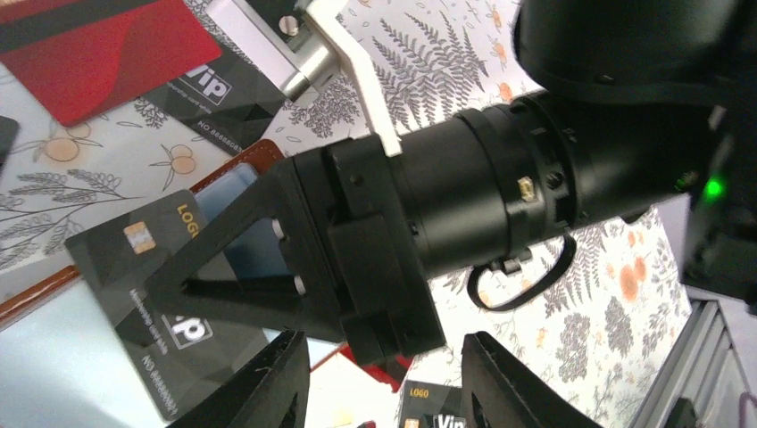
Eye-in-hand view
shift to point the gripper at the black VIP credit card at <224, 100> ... left 9 centimetres and up 4 centimetres
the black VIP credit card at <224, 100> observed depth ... 21 centimetres
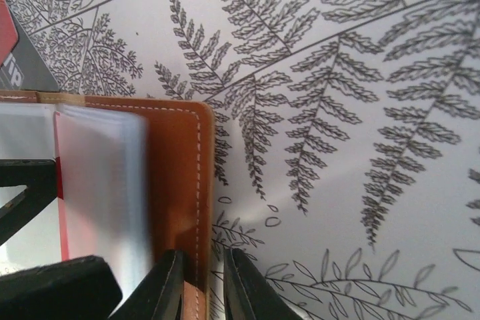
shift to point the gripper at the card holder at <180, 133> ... left 1 centimetre and up 4 centimetres
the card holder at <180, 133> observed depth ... 9 centimetres
